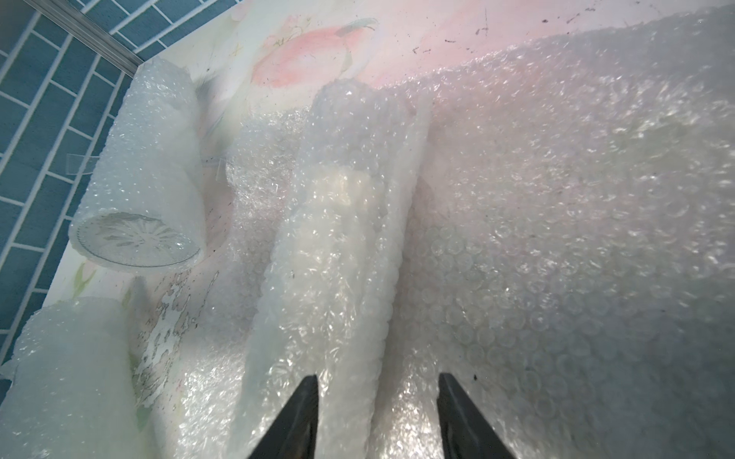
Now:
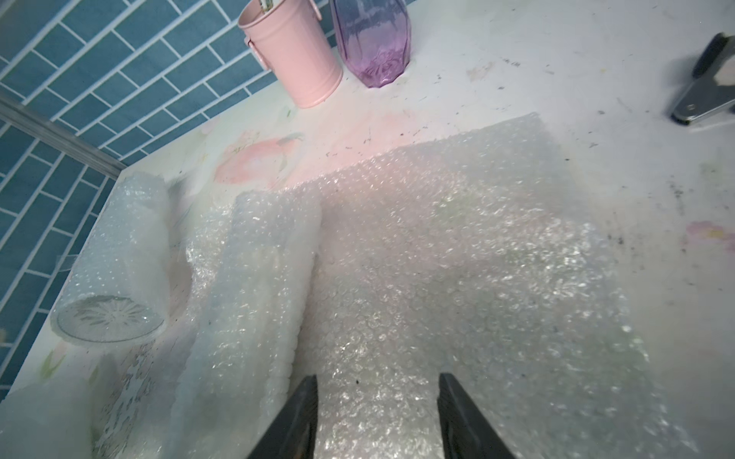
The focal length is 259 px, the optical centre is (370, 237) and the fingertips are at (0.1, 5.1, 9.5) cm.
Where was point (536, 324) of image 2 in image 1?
out of view
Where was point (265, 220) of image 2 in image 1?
[353, 135]
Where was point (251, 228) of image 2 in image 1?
[336, 144]
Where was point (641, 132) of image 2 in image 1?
out of view
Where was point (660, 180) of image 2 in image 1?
out of view
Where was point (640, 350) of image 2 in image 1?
out of view
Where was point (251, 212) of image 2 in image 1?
[334, 119]
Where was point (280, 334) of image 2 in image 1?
[373, 300]
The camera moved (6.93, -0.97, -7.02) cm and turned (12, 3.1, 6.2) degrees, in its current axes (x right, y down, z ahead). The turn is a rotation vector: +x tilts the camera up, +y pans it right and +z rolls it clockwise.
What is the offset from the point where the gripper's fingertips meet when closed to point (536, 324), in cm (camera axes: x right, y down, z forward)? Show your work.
Same point in image 1: out of view, so can't triangulate
Estimated depth ≈ 16.8 cm
Right of the camera ≈ 10.8 cm
Down from the camera ≈ 5.2 cm
Offset = (right, down, depth) - fingertips = (10.8, 5.2, 16.8) - (0.1, 5.1, 9.5) = (10.7, 0.1, 7.3) cm
Between the fingers? no
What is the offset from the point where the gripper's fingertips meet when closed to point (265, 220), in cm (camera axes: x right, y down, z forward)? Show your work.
Same point in image 1: (353, 135)
Lens distortion: small
With the camera's turn undone = (353, 135) rotated by (-12, -3.1, -6.2) degrees = (333, 196)
Disparity in x = 333 - 265 = 68 px
Pixels from centre = 333 - 370 = -37 px
Depth = (focal length × move right - pixels from centre × move ahead) / disparity = (259 × 6.93 - (-37) × (-7.02)) / 68 = (1794.87 - 259.74) / 68 = 1535.13 / 68 = 22.6 cm
Right of the camera ≈ -9.2 cm
Down from the camera ≈ -1.3 cm
Offset = (right, down, depth) - fingertips = (-9.2, -1.3, 22.6) - (0.1, 5.1, 9.5) = (-9.3, -6.4, 13.1) cm
Between the fingers? no
